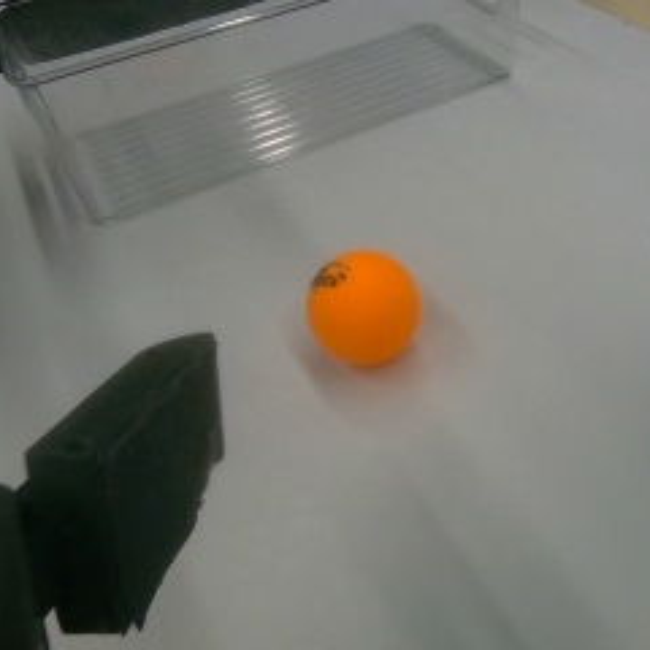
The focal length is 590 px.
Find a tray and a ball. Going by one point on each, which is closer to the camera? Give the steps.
Tray: at (264, 93), depth ≈ 35.3 cm
Ball: at (361, 310), depth ≈ 19.3 cm
Compare the depths: 19.3 < 35.3
Answer: ball
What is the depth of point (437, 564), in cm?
17.2
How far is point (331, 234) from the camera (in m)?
0.269
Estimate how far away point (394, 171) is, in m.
0.297
